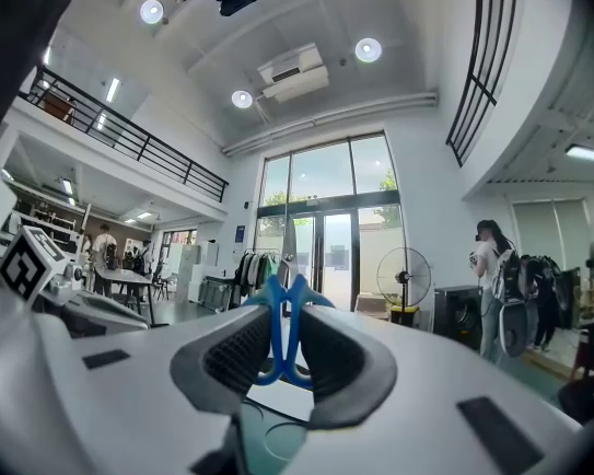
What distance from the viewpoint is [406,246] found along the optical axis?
2.853m

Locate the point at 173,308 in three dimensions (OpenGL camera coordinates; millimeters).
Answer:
(-2796, -1681, -3103)

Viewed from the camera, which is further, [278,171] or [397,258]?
[278,171]

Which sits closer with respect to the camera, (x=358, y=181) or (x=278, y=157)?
(x=358, y=181)

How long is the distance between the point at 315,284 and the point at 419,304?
2070 mm

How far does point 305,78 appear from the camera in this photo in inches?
113.39

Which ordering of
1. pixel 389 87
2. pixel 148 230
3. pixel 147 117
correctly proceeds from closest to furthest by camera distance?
pixel 147 117 < pixel 389 87 < pixel 148 230

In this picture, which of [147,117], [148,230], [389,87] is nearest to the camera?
[147,117]

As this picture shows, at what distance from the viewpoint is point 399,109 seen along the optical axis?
3144 mm

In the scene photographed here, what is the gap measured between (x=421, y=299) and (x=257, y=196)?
452.5 cm

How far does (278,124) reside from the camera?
14.556 ft

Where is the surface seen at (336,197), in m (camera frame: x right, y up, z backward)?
(0.937, 0.933, -3.786)

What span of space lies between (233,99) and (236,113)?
1188 mm

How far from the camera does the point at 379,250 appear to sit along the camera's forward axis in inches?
127.76

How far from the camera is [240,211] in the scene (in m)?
4.565

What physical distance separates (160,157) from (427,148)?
6.182 metres

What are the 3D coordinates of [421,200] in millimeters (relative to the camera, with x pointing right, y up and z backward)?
(2474, 679, -2818)

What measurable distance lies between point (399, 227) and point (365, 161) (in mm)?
1807

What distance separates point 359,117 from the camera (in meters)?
3.617

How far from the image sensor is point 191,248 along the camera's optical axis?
4390 millimetres

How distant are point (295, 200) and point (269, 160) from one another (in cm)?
191.8

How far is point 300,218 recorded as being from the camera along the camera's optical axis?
412.1 centimetres

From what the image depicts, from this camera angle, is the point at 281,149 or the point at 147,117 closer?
the point at 147,117
